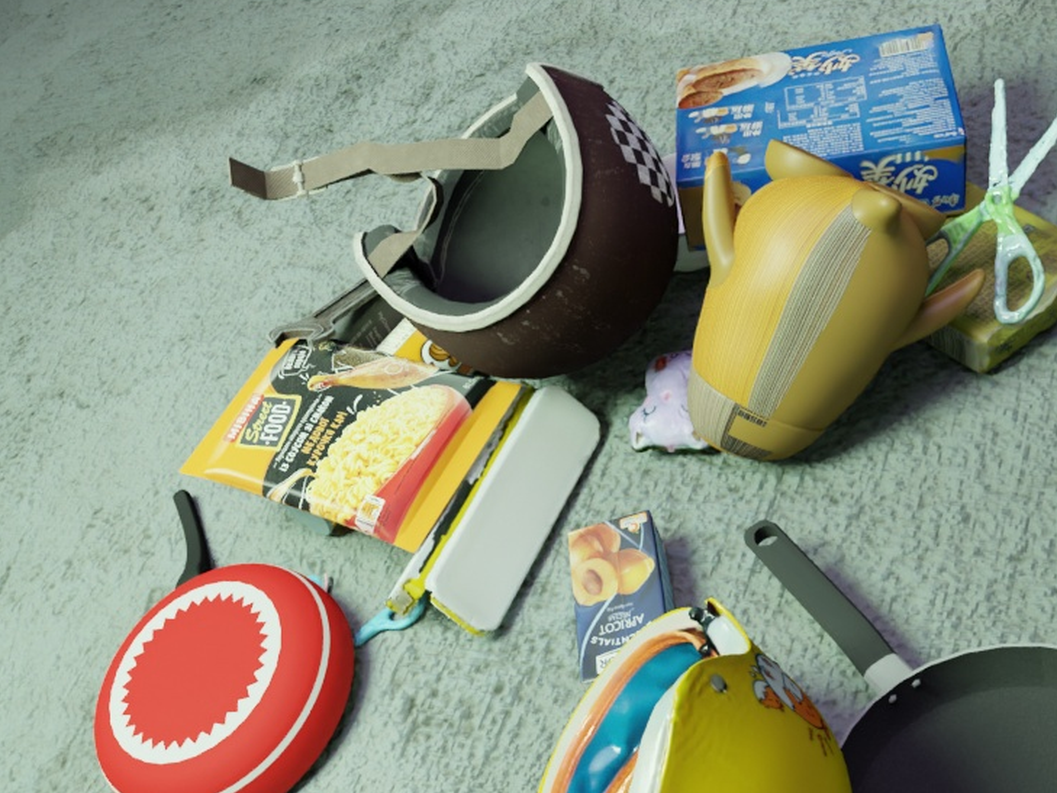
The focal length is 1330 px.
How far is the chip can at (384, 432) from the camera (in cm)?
108.8
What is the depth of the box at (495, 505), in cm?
99.0
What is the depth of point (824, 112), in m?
0.976
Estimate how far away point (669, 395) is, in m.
0.970
